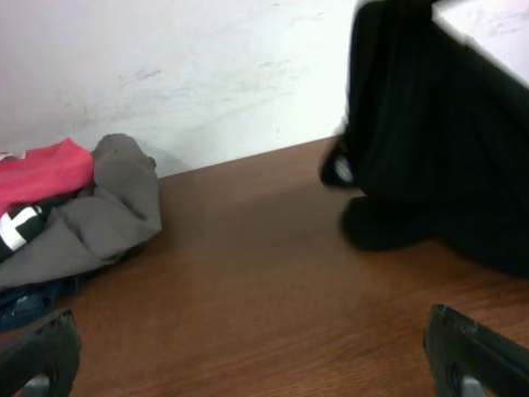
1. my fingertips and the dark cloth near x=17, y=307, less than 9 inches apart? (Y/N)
N
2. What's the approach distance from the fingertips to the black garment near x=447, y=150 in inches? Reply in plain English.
Still 8.9 inches.
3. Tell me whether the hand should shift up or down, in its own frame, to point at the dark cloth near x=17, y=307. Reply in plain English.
In the tool frame, pointing straight at the dark cloth near x=17, y=307 requires the gripper to move down.
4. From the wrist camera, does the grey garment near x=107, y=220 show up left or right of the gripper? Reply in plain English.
Left, judging by the image.
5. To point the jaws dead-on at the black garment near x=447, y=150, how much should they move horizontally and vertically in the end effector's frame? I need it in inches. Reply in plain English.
Go 6.6 inches to the right and 1.0 inches down.
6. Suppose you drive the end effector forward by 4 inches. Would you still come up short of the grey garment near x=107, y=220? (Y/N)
Y
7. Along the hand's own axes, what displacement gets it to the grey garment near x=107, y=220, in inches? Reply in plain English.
In the gripper frame, the offset from the fingertips to the grey garment near x=107, y=220 is 6.2 inches to the left, 4.6 inches down and 10.4 inches forward.
